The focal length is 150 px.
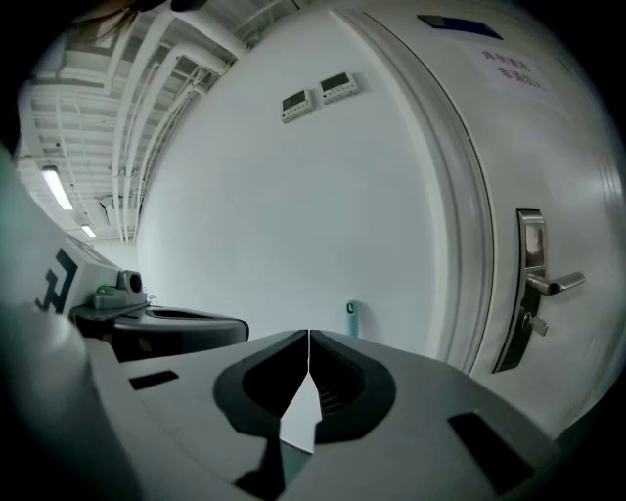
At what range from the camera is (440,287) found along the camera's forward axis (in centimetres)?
19.9

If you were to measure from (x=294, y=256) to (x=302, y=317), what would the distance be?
147 mm

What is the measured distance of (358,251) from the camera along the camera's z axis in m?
0.27

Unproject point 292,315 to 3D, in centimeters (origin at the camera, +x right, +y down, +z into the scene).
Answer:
(-4.8, 15.7, 34.9)

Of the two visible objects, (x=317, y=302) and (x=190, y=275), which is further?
(x=190, y=275)

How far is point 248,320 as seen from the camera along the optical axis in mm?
430

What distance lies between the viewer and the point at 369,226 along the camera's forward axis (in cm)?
26.0

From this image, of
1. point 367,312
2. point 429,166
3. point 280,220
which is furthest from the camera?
point 280,220

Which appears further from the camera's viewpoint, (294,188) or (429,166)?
(294,188)

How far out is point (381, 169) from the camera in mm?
238

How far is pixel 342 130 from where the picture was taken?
0.26 meters

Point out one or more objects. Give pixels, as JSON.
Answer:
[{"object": "metal lever handle", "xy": [543, 285]}]

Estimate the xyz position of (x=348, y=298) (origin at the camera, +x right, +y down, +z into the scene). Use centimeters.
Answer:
(7.3, 9.4, 28.5)

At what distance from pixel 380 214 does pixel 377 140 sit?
0.15 meters

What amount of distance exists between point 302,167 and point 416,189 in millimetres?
238

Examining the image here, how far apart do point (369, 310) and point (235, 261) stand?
402 millimetres

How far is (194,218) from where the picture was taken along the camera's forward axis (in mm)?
558

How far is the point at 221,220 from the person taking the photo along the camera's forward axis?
458mm
